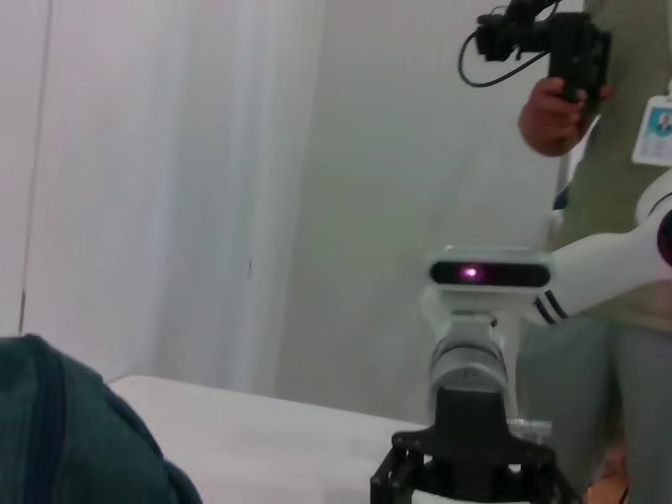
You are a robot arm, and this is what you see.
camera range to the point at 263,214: 142 cm.
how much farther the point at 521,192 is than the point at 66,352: 96 cm.
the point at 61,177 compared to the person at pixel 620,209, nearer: The point at 61,177.
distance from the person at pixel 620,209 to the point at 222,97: 66 cm.
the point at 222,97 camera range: 108 cm.
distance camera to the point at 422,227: 171 cm.
